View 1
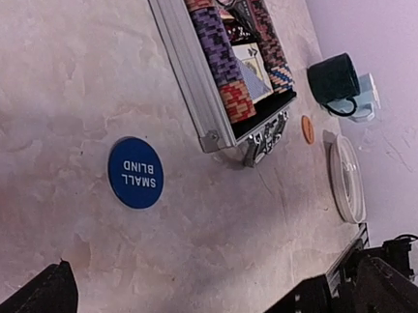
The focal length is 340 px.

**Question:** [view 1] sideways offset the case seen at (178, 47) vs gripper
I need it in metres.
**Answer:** 0.027 left

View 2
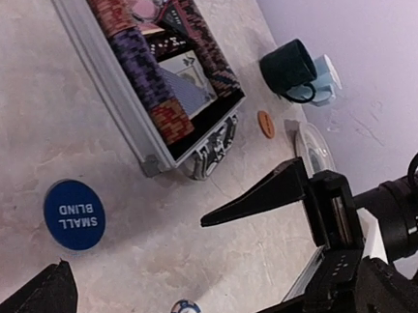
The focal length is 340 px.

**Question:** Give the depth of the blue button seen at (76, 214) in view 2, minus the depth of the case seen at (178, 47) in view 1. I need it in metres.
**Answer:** -0.075

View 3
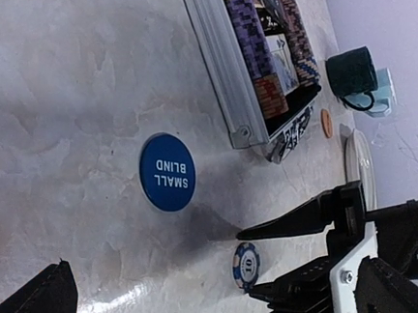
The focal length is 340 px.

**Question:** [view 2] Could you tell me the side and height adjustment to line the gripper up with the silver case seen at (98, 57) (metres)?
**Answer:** 0.092 left, then 0.012 up

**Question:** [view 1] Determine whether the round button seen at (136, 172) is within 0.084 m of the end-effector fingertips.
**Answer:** Nope.

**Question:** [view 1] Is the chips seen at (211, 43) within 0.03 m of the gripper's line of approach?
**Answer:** Yep.

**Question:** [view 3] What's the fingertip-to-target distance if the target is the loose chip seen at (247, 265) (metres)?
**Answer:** 0.189

